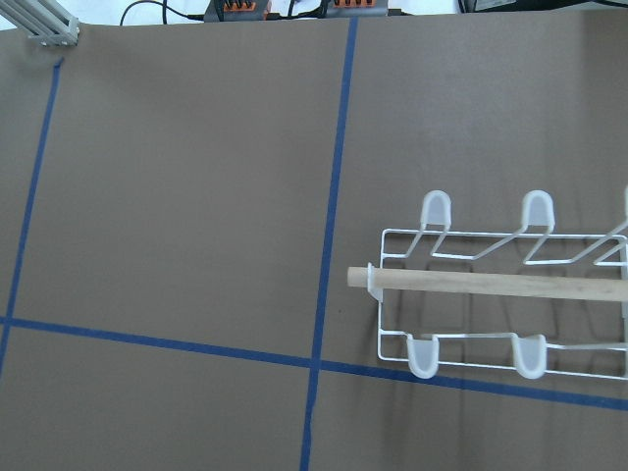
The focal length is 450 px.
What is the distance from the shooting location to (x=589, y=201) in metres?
0.445

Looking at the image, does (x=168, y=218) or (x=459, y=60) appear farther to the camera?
(x=168, y=218)

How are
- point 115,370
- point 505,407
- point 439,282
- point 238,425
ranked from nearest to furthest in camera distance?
point 439,282, point 505,407, point 238,425, point 115,370

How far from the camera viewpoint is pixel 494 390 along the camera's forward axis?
434 millimetres

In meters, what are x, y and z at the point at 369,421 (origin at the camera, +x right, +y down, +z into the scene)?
(0.054, 0.187, 0.452)

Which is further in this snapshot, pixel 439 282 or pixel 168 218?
pixel 168 218

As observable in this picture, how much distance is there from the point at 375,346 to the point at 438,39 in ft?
1.125

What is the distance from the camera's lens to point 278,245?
1.655 ft

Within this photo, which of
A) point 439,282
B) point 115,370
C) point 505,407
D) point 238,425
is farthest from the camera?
point 115,370

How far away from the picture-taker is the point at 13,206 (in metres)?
0.590

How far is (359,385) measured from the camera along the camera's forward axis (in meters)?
0.460

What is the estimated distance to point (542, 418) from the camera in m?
0.421

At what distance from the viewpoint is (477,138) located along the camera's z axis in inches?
18.84

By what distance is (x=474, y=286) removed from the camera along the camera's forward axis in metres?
0.289

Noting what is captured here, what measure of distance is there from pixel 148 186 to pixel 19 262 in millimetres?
197

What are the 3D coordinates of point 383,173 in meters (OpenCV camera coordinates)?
(0.074, -0.066, 0.493)

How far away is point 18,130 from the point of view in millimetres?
609

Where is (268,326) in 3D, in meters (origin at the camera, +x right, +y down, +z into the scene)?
(-0.051, 0.100, 0.491)

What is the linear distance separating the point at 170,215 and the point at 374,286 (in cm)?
32.2

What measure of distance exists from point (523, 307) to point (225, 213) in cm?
33.2

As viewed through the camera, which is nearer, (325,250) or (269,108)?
(325,250)

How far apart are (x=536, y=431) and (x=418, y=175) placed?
0.891 ft

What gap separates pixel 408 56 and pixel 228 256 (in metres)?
0.304
